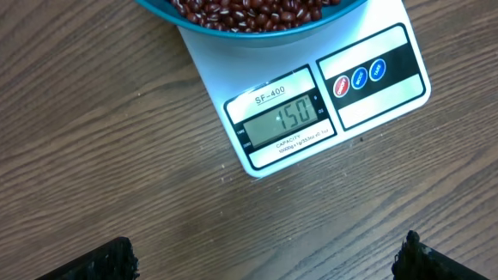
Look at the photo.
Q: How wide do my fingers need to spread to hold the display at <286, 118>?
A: 2.0cm.
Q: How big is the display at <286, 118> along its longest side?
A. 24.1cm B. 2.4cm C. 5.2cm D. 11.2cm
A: C
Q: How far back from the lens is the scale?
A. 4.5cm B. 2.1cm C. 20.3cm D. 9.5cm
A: C
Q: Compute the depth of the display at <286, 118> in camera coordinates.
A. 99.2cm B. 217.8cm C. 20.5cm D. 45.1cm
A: C
